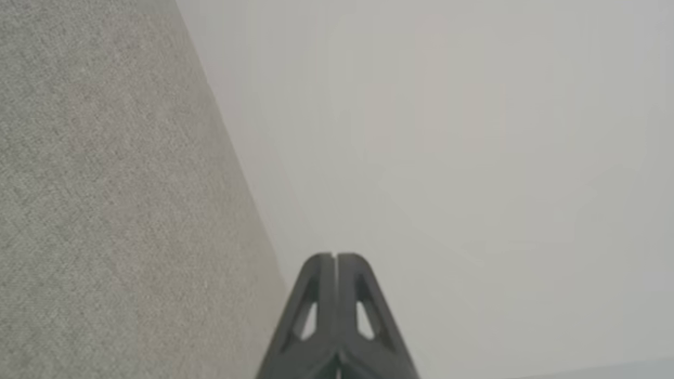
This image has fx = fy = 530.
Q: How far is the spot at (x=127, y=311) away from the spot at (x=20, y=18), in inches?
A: approximately 5.1 inches
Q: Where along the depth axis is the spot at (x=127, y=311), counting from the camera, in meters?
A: approximately 0.234 meters
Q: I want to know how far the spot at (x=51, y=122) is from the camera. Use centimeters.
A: approximately 21.3 centimeters
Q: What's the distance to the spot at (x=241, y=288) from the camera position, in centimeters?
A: approximately 36.1 centimeters
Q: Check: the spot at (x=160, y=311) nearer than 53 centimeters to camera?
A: yes
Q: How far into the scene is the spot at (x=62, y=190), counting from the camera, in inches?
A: approximately 8.3 inches
